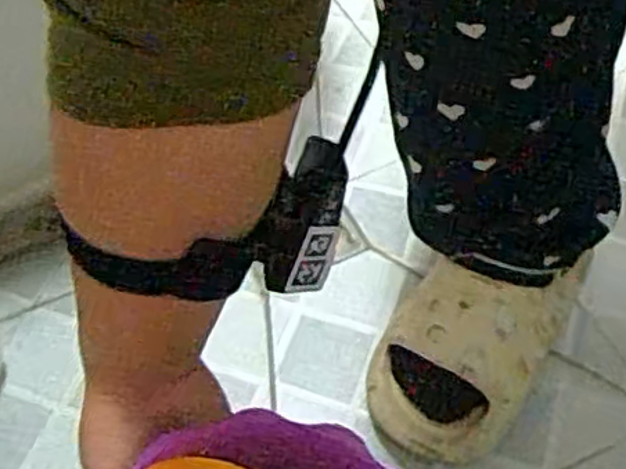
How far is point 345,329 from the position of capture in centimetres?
67.9

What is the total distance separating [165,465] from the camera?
1.168 ft

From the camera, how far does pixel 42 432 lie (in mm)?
630

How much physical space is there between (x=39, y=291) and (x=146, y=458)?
377 mm

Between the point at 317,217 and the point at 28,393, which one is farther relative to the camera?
the point at 28,393

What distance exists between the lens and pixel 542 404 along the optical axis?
623 millimetres

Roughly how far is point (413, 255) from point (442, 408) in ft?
0.559

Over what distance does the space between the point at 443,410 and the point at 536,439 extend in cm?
7.6

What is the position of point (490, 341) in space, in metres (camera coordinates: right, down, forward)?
(0.121, 0.072, 0.587)

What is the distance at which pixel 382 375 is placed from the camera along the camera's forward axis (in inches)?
24.51

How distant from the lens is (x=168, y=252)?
32.7cm

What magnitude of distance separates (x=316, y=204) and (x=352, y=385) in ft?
1.034

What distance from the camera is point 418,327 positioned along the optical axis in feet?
2.014

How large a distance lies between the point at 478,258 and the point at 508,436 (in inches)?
4.99

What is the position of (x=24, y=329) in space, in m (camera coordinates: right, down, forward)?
(-0.240, 0.078, 0.683)

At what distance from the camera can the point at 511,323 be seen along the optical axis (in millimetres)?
599

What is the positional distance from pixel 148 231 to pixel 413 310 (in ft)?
1.119

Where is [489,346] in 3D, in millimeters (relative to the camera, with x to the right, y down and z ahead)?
(120, 75, 586)

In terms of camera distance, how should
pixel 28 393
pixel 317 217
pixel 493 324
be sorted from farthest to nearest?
pixel 28 393 → pixel 493 324 → pixel 317 217

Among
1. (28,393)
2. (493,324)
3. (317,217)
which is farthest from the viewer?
(28,393)

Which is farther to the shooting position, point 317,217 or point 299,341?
point 299,341

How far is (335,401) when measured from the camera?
0.642m
